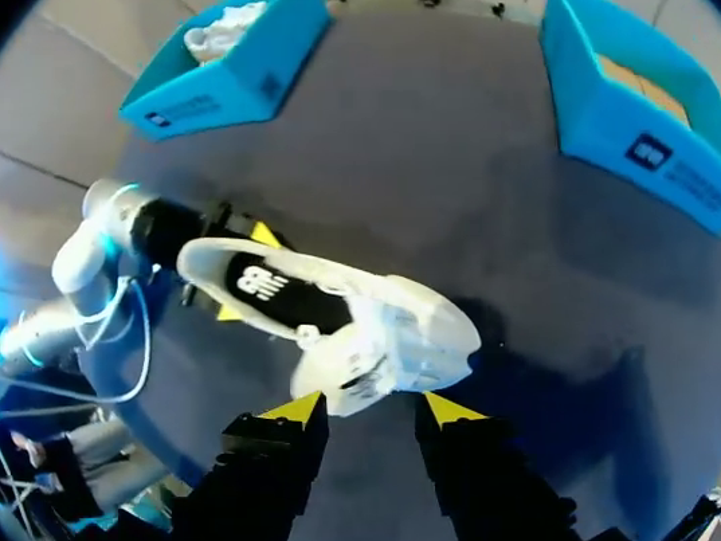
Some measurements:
Question: Which of these two is further from the camera: the point at column 254, row 345, the shoe @ column 329, row 309?
a) the point at column 254, row 345
b) the shoe @ column 329, row 309
Answer: a

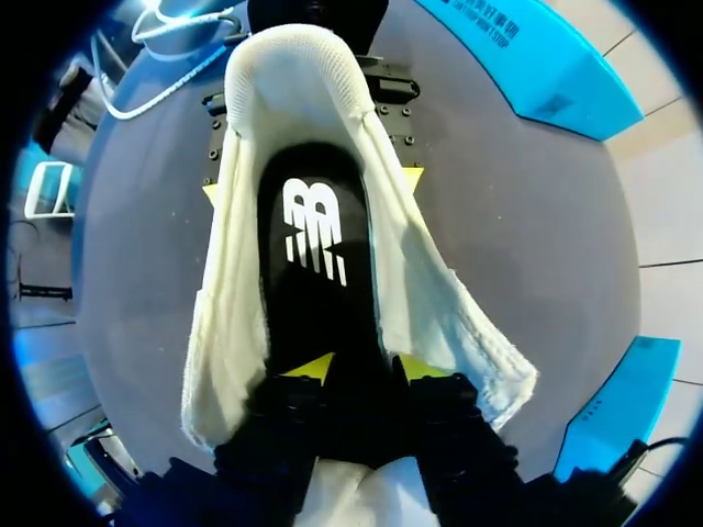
Question: Which of these two is further from the camera: the black insole @ column 313, row 235, the point at column 461, row 208?
a) the point at column 461, row 208
b) the black insole @ column 313, row 235
Answer: a

